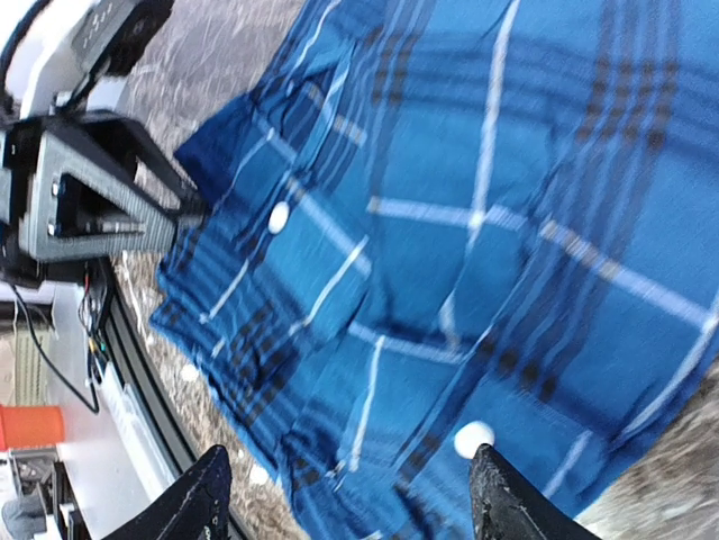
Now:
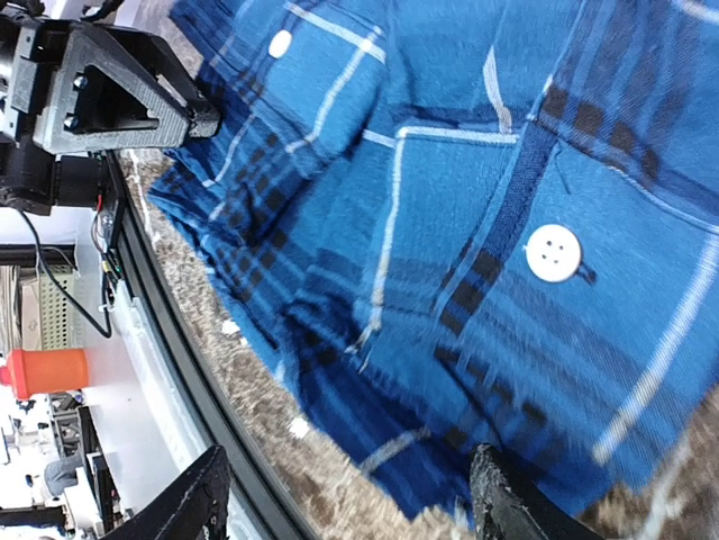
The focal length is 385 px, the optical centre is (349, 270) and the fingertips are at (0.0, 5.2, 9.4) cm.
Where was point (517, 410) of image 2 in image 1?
[445, 527]
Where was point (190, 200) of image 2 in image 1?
[190, 332]
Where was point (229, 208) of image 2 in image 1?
[239, 360]
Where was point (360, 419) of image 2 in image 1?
[328, 528]
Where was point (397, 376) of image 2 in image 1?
[361, 495]
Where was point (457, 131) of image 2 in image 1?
[420, 346]
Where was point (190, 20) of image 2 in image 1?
[194, 163]
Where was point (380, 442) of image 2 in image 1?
out of view
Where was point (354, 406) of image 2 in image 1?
[325, 520]
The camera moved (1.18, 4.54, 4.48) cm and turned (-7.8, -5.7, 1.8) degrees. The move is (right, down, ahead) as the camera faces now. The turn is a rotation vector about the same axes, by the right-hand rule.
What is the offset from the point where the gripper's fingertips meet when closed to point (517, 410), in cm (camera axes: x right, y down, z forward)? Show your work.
Same point in image 1: (445, 527)
Lens distortion: too large to triangulate
Estimated depth ≈ 8.7 cm
Right of the camera ≈ 4.2 cm
Down from the camera ≈ 3.5 cm
From the fingertips = (right, down, depth) - fingertips = (4.2, 3.5, 8.7) - (0.0, 5.2, 9.4) = (4.2, -1.7, -0.7) cm
Between the fingers? maybe
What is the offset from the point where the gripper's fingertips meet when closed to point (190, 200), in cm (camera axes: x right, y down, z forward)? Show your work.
Same point in image 1: (190, 332)
Lens distortion: too large to triangulate
Estimated depth ≈ 18.6 cm
Right of the camera ≈ -8.3 cm
Down from the camera ≈ -3.6 cm
From the fingertips = (right, down, depth) - fingertips = (-8.3, -3.6, 18.6) - (0.0, 5.2, 9.4) = (-8.3, -8.8, 9.2) cm
Between the fingers? no
